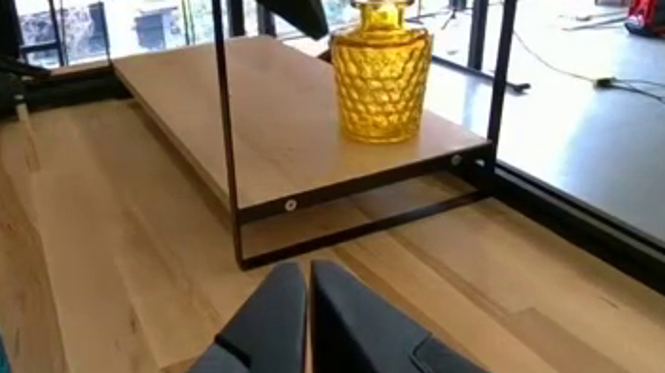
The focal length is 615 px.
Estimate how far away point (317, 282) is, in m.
0.09
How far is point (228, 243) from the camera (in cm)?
42.9
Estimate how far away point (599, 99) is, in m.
2.95
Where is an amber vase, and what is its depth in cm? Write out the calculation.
Pixel: (383, 67)
Opposite edges: (334, 67), (429, 67)
Size in the image = 429 − 334 = 95 px
Real size ≈ 6.7 cm
Depth = focal length × real size / size in the image = 615 × 6.7 / 95 = 43.4 cm
